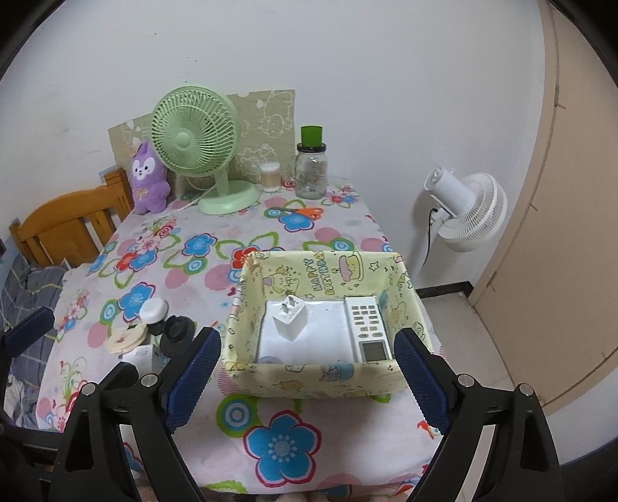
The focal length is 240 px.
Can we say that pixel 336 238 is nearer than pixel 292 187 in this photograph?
Yes

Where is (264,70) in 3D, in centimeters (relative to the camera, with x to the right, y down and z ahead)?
(-11.6, -48.6, 49.9)

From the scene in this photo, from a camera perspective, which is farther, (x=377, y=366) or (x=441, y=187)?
(x=441, y=187)

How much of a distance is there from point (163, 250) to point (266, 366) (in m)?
0.410

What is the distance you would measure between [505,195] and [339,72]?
602 mm

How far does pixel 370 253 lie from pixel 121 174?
765 mm

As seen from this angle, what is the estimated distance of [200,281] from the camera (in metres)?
0.386

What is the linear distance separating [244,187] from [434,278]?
1068mm

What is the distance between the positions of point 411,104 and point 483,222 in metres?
0.411

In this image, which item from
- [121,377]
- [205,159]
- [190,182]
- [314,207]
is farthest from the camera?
[190,182]

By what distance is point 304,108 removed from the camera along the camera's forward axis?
587 millimetres

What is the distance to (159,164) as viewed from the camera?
0.546 metres

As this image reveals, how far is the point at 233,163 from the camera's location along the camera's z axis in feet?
2.167

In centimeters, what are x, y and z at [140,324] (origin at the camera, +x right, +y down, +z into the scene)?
(-27.0, 11.3, 30.1)

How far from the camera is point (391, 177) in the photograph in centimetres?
75.2

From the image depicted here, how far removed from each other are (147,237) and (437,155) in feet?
3.034

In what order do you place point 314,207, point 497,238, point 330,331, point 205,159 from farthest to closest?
1. point 497,238
2. point 314,207
3. point 205,159
4. point 330,331

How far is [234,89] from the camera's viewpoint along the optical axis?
52.1cm

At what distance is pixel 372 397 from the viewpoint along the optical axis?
0.789ft

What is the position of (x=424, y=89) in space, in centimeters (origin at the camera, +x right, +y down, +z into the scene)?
(35.6, -50.8, 55.8)

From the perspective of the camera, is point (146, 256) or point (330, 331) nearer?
point (330, 331)

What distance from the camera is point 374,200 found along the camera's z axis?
0.800 m

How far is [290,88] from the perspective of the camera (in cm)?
54.3
